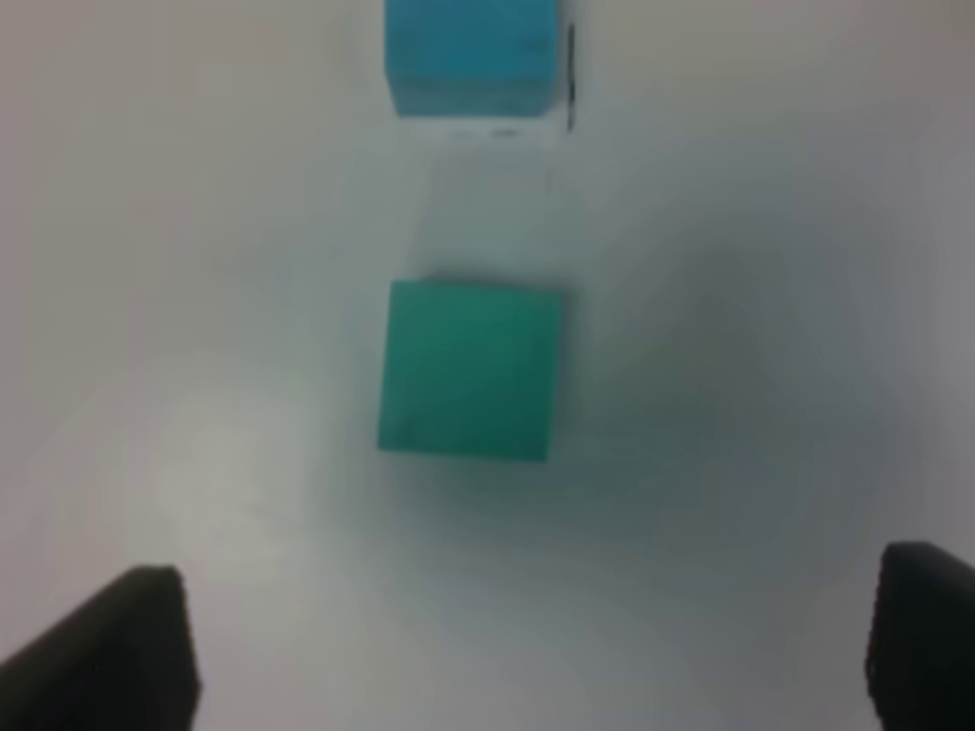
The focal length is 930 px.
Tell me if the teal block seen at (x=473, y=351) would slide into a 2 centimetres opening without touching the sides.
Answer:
Nope
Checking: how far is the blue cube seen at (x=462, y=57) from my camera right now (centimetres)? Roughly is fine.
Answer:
Its depth is about 22 centimetres.
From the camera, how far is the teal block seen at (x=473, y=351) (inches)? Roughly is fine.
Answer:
Estimated at 9 inches.
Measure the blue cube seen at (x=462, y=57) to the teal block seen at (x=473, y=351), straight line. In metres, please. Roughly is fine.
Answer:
0.07 metres
